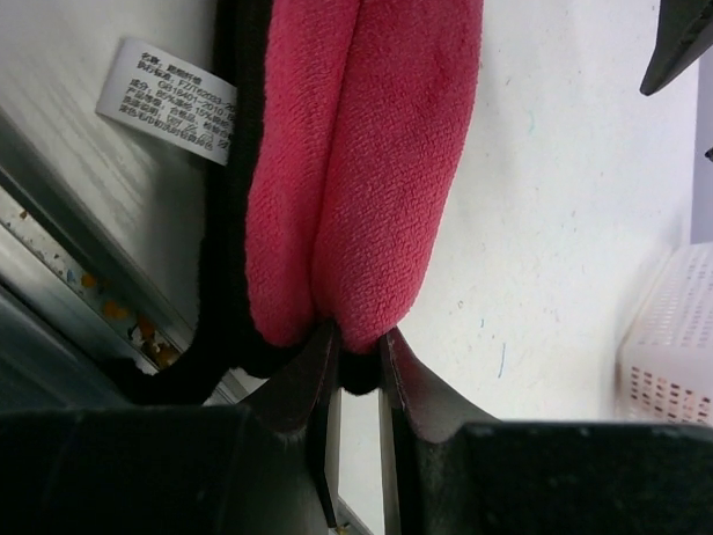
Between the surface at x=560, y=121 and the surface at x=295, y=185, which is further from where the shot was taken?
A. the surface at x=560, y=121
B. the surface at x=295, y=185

A

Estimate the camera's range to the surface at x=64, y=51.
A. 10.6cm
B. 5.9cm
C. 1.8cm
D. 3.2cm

A

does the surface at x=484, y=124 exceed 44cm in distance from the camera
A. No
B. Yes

A

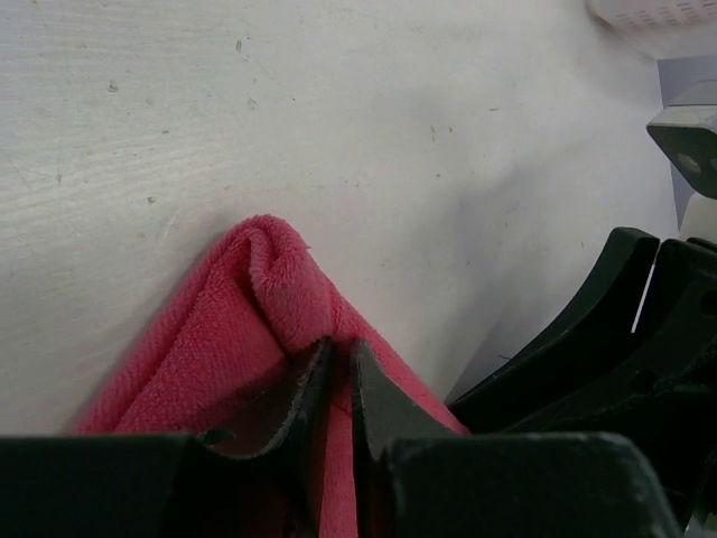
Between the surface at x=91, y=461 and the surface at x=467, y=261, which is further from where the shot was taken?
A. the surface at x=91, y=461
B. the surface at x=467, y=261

B

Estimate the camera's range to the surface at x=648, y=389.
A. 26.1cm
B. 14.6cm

B

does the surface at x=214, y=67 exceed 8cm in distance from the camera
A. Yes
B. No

A

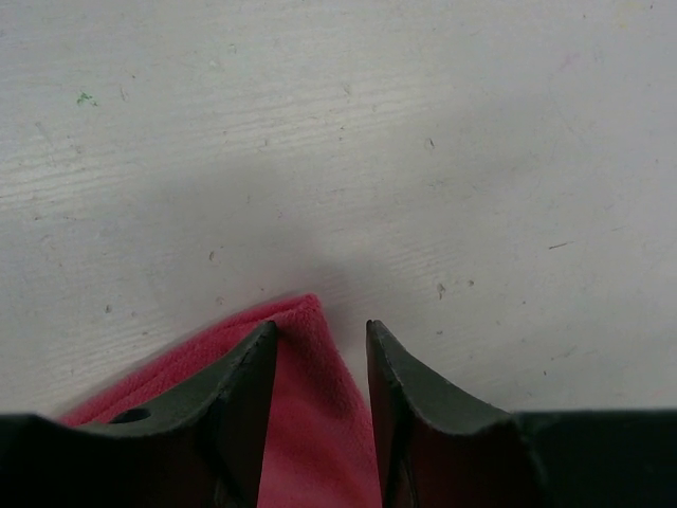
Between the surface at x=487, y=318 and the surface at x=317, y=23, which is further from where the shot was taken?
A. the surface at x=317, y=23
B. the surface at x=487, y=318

B

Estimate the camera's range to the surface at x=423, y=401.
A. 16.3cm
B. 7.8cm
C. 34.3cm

B

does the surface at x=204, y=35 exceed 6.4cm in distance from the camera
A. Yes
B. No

A

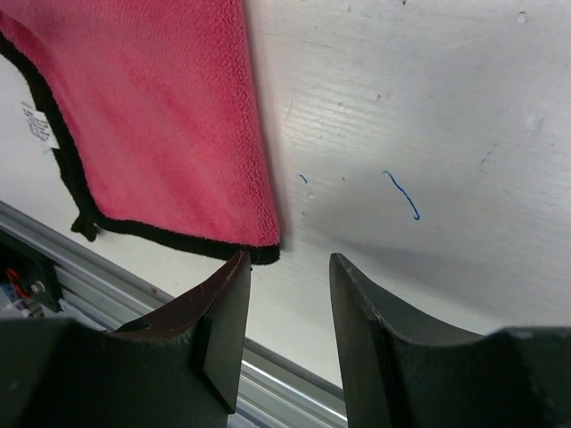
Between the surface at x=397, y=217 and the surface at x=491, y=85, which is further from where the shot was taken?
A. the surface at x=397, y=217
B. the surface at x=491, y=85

A

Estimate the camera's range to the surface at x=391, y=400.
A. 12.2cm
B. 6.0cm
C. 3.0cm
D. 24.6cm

B

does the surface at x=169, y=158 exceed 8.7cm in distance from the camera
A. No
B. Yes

B

